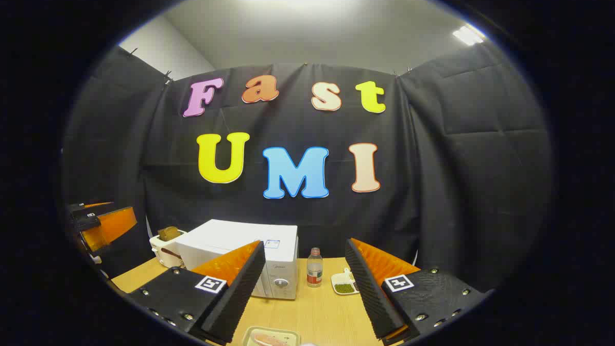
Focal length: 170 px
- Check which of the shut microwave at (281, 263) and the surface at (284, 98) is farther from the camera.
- The surface at (284, 98) is the farther one.
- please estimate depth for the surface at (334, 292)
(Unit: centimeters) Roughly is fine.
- 47 cm from the camera.
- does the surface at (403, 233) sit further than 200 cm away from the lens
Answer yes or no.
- no
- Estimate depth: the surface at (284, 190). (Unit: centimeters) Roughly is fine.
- About 85 cm from the camera.
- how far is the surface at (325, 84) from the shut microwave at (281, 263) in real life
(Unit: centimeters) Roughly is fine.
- About 108 cm, straight-line.
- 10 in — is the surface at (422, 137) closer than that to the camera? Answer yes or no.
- no
